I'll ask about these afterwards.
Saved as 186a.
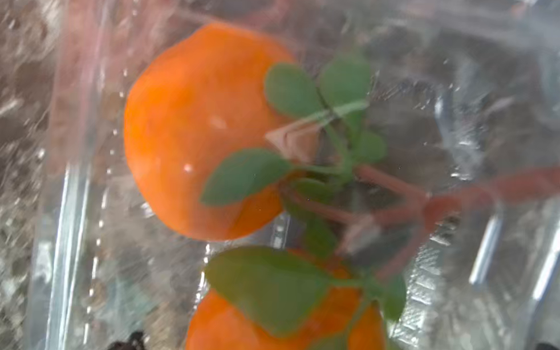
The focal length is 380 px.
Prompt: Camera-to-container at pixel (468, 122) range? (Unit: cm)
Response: 13.0 centimeters

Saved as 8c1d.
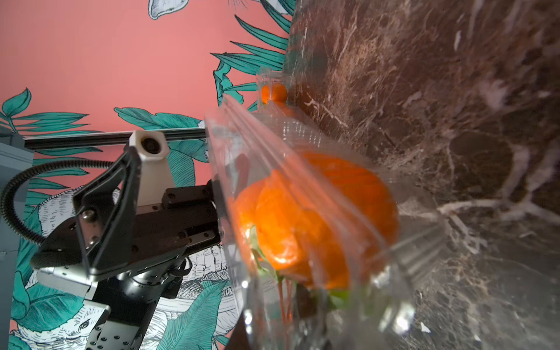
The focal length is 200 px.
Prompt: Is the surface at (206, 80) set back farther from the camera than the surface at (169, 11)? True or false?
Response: true

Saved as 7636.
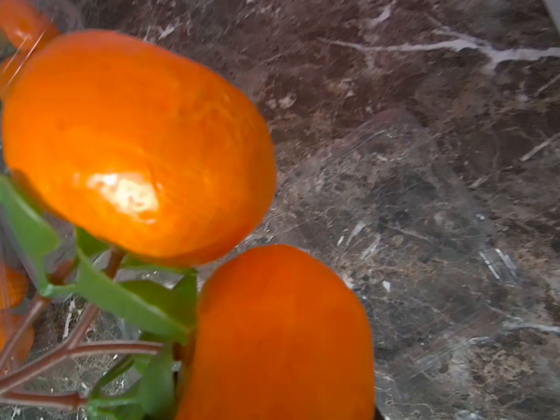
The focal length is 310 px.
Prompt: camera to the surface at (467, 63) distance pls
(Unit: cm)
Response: 27.3 centimeters

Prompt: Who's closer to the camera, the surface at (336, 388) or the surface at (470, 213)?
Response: the surface at (336, 388)

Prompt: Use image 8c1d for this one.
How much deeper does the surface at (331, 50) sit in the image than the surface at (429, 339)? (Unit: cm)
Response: 10.5 centimeters

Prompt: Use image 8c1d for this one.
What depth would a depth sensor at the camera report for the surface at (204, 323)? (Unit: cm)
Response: 71.9 centimeters

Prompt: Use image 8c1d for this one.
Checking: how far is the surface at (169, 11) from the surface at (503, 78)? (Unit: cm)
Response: 52.0 centimeters

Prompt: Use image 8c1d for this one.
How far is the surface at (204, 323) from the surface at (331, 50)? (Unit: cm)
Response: 86.5 centimeters

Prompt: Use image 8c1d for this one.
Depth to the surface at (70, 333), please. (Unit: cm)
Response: 65.3 centimeters

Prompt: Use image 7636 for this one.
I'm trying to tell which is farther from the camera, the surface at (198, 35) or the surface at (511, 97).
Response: the surface at (198, 35)

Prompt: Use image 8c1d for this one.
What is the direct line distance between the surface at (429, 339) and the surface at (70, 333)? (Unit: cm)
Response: 102.1 centimeters

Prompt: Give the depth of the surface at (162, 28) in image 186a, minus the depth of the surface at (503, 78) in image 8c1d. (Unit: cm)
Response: 8.6 centimeters

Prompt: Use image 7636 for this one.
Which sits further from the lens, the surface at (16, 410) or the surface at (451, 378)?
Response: the surface at (16, 410)

